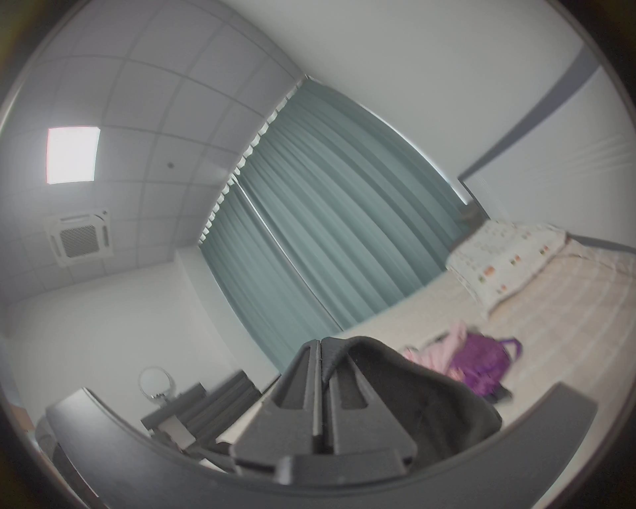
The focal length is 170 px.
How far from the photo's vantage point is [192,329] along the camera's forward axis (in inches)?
91.09

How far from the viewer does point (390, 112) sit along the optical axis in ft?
3.336

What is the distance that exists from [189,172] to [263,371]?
3.052 metres

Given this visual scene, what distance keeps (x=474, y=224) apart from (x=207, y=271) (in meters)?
3.705

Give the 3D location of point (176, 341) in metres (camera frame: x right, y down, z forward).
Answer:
(-2.190, 1.343, 2.015)

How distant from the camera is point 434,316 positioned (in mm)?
708

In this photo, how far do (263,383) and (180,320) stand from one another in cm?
168.9

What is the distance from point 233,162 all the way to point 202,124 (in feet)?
2.450

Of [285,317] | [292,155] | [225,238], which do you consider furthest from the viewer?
[225,238]

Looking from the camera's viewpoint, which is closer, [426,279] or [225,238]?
[426,279]

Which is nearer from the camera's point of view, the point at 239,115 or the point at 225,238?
the point at 239,115

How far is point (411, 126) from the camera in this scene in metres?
0.953

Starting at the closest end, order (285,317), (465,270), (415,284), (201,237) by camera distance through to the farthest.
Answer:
(465,270) → (415,284) → (285,317) → (201,237)

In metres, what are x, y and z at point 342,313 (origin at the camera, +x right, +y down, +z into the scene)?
(0.270, 0.637, 1.797)

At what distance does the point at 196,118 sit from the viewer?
123.1cm

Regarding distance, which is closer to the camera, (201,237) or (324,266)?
(324,266)

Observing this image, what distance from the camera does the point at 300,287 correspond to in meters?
1.985

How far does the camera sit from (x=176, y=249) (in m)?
2.590

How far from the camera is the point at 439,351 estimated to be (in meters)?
0.396

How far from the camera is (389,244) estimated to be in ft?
4.833

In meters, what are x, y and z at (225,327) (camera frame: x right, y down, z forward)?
(-1.481, 1.170, 2.427)

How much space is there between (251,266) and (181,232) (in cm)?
147.8

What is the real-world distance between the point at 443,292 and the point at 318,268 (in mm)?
1232
